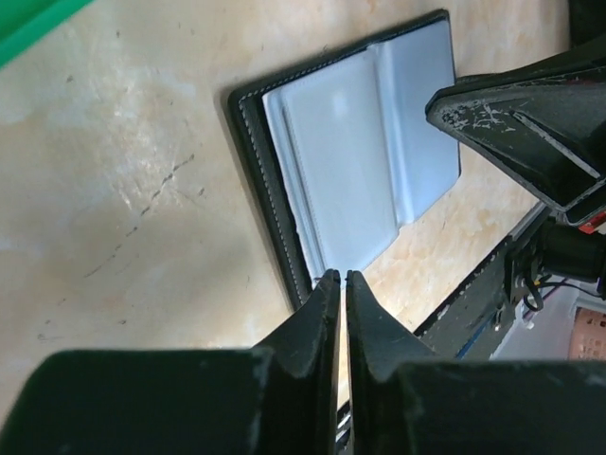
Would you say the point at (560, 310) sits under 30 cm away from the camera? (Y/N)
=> N
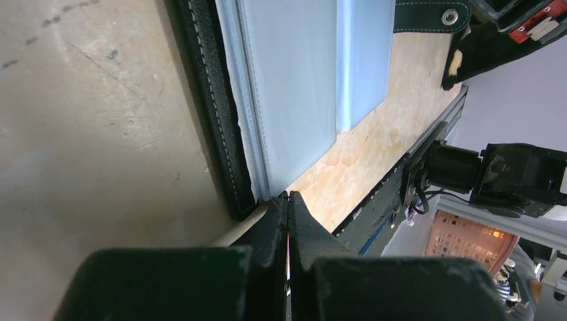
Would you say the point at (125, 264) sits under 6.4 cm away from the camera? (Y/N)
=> Y
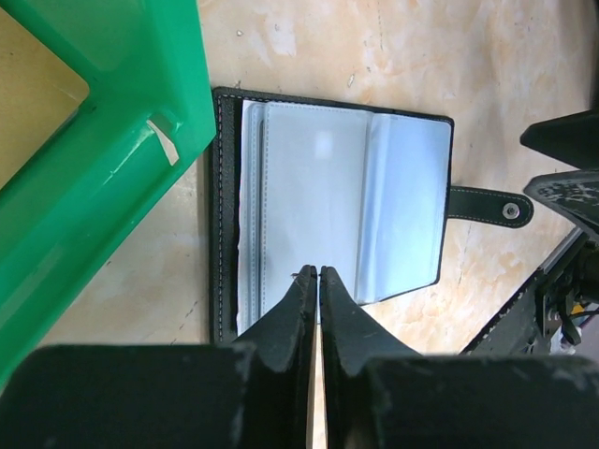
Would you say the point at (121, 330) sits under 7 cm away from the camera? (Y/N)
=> N
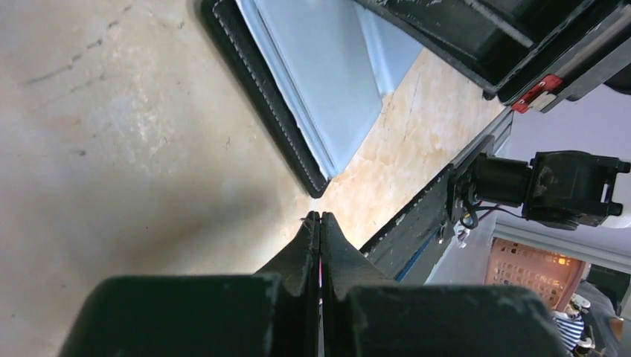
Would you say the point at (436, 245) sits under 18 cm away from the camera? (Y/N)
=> N
